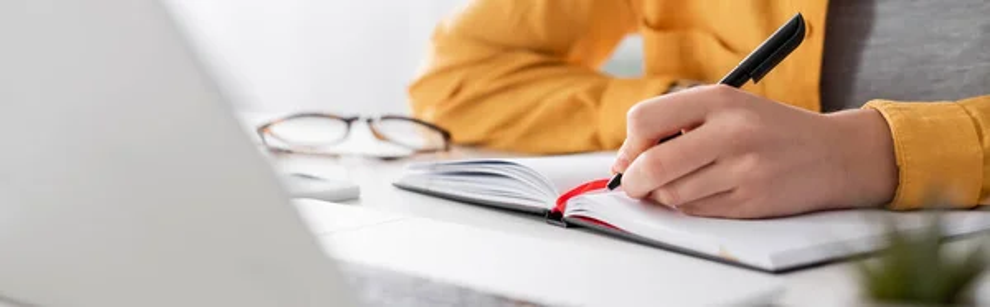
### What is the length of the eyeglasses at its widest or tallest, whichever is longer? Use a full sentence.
A ruler laid along the eyeglasses would read about 14.0 cm.

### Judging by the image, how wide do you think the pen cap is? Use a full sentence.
The pen cap has a width of 1.2 cm.

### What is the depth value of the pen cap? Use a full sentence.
The pen cap appears at a camera distance of 84.4 cm.

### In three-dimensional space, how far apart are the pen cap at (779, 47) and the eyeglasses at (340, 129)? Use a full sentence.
From the pen cap at (779, 47) to the eyeglasses at (340, 129) it is 49.5 cm.

